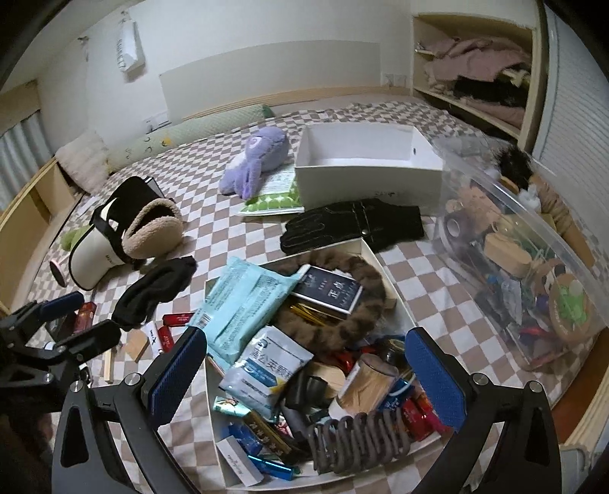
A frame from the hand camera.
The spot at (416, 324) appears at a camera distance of 30.9 cm.
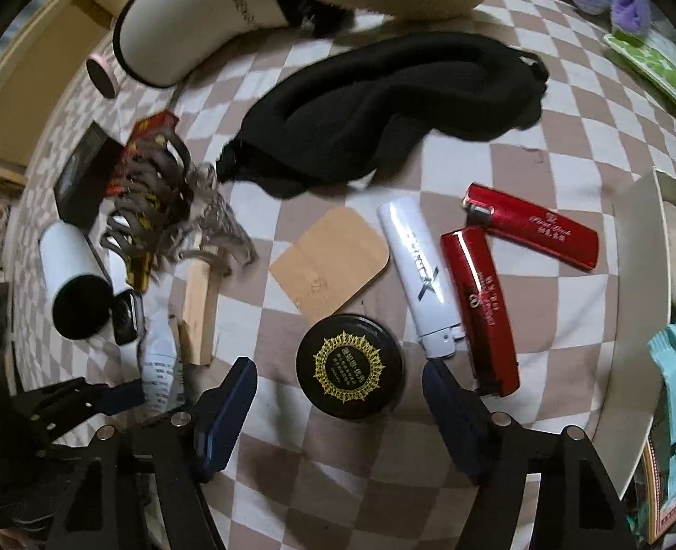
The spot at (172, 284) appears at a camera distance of 17.4 cm.
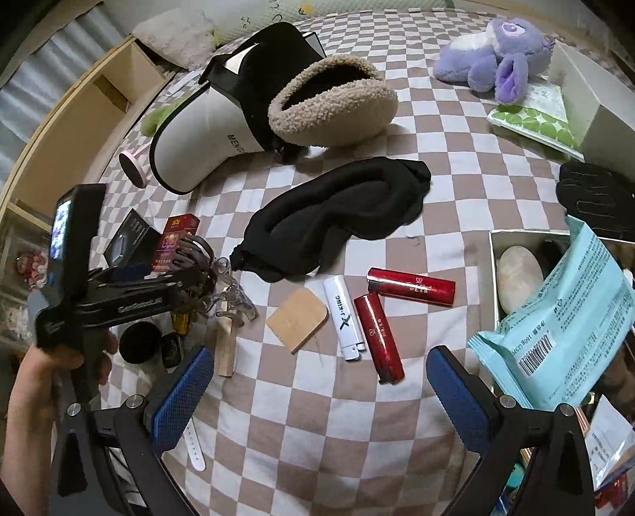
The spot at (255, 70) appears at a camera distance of 23.8 cm.
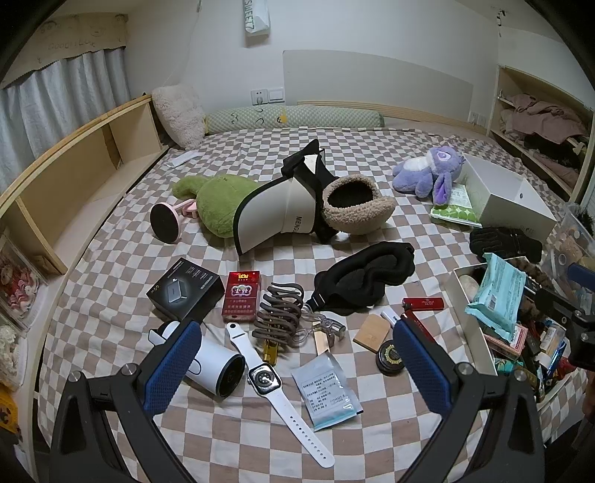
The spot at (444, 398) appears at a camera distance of 5.6 cm.
